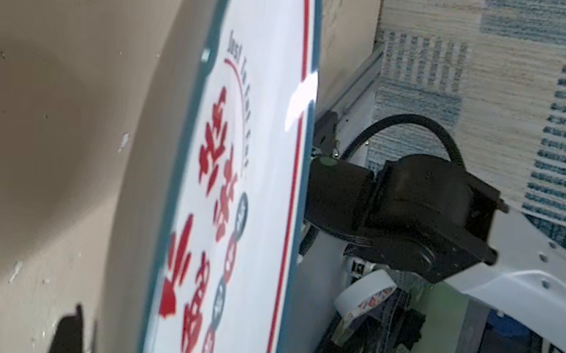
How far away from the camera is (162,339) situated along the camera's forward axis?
0.358 ft

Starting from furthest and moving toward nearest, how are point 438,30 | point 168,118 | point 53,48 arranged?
point 438,30
point 53,48
point 168,118

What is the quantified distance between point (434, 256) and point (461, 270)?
20 mm

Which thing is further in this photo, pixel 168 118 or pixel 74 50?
pixel 74 50

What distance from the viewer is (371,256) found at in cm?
47.3

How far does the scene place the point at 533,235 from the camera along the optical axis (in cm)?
48.1

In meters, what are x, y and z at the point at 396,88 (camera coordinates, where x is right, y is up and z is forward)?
(0.151, 0.122, 0.789)

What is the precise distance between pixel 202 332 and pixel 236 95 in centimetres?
5.9

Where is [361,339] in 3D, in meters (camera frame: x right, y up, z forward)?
(0.099, -0.222, 0.894)

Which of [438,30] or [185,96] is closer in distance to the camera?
[185,96]

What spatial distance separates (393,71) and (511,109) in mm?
137

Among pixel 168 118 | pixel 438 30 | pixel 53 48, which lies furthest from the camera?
pixel 438 30

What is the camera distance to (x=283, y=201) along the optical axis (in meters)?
0.191

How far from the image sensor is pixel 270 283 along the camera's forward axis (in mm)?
194

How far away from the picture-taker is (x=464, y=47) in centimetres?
73.1

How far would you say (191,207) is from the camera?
111 millimetres

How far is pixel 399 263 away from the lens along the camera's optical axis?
0.469 meters

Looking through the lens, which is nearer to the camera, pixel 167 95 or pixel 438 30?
pixel 167 95

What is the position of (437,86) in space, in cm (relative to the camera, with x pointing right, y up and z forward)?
(19.5, 12.1, 76.6)

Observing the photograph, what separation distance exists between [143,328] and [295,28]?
11.2 centimetres

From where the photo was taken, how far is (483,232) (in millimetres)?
474

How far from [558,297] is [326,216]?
15.9 cm

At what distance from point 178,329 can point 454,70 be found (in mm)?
695
